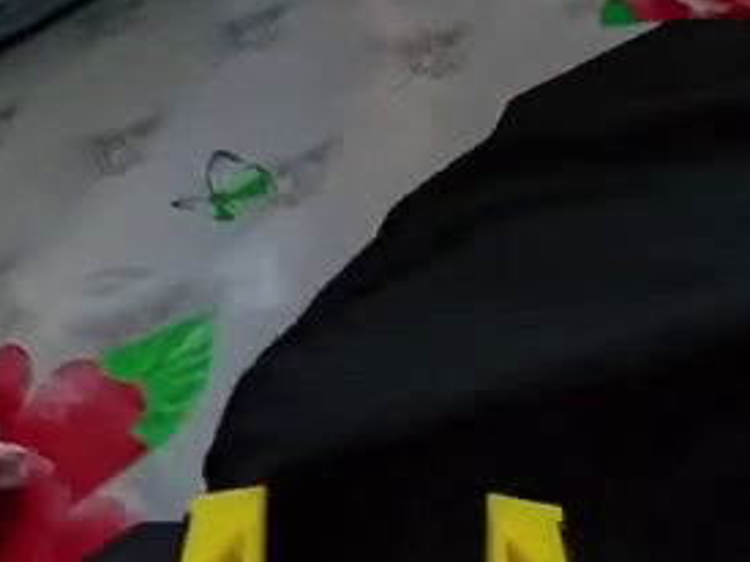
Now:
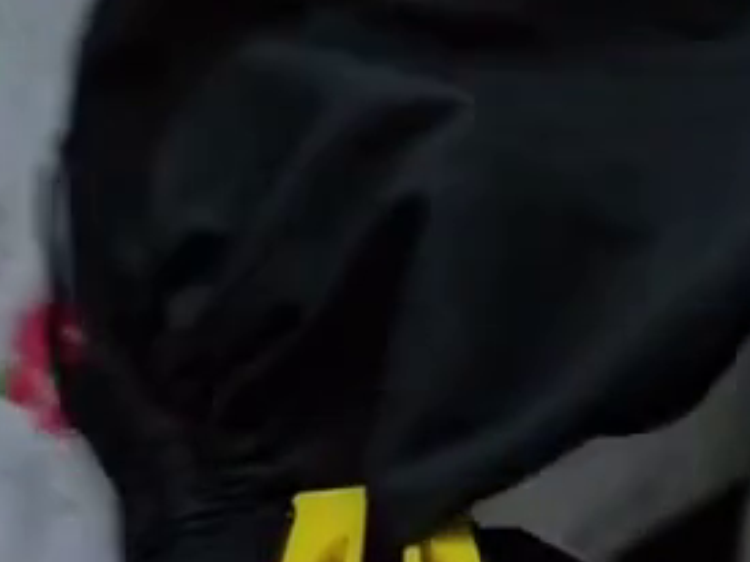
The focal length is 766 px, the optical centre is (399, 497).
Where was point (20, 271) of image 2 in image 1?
out of view
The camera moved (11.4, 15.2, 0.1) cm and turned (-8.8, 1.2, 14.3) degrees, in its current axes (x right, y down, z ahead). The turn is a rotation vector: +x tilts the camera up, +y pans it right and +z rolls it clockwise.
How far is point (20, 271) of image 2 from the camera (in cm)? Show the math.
Same point in image 1: out of view, so can't triangulate
Depth by eye ≈ 33.7 cm
